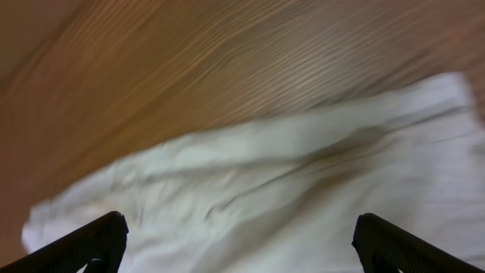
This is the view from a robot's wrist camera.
The gap from the gripper tips to the cloth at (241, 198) is around 17.1cm.
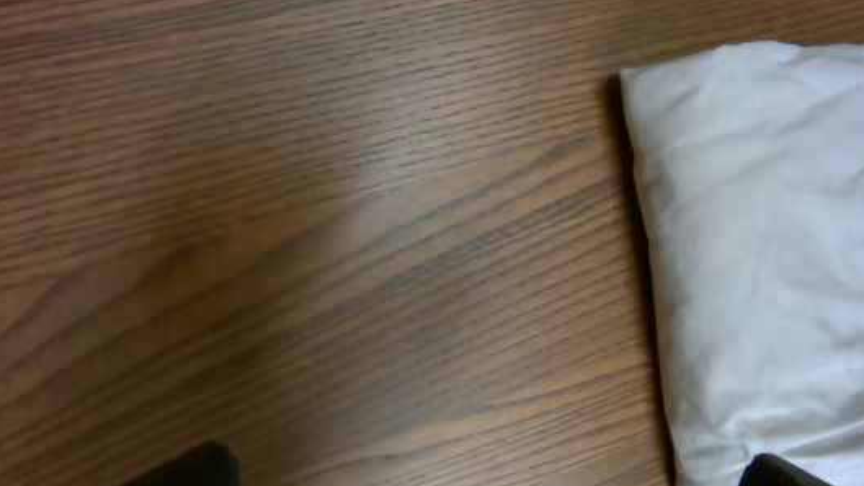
The gap from the gripper tips to the cloth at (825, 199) is around 30.9cm.
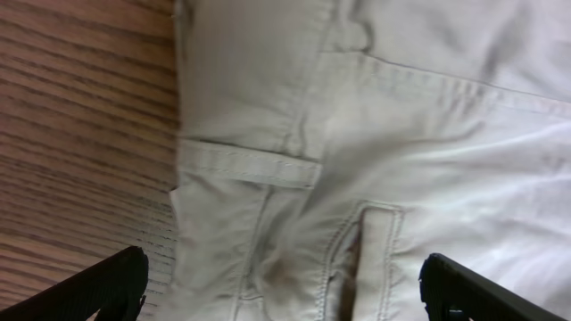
The gap from the gripper tips to the cloth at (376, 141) is around 8.2cm.
